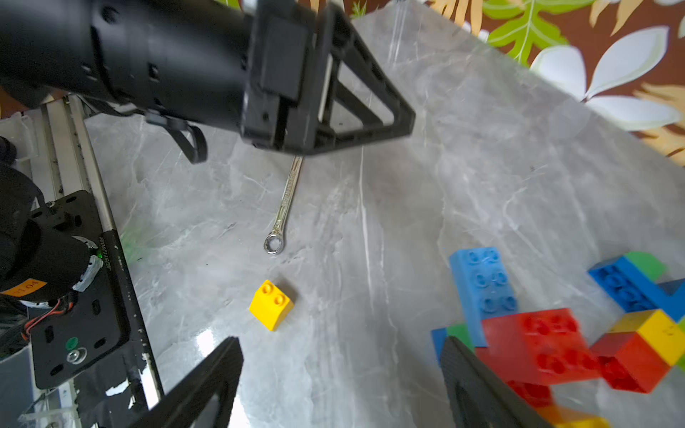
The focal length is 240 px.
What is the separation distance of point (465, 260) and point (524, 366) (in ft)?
0.231

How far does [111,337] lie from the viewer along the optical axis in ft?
0.758

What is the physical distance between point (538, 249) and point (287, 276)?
12.02 inches

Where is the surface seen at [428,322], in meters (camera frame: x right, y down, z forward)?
(0.092, 0.108, 0.255)

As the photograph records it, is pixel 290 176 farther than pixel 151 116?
Yes

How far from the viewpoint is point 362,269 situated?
0.912 feet

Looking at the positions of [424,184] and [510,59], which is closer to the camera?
[424,184]

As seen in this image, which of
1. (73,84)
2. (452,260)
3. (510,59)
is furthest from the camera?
(510,59)

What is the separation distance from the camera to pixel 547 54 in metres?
0.461

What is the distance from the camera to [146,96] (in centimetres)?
10.8

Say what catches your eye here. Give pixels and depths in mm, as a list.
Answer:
- small wrench [283, 208]: 304 mm
- single yellow brick [271, 304]: 230 mm

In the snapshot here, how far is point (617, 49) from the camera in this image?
1.273 feet

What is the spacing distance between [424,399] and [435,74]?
0.470 meters

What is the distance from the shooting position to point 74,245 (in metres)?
0.242

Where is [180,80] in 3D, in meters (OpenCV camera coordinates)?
(-0.071, -0.054, 0.105)

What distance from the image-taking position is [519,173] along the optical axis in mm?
348

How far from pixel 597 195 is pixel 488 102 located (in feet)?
0.662

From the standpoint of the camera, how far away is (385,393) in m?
0.226
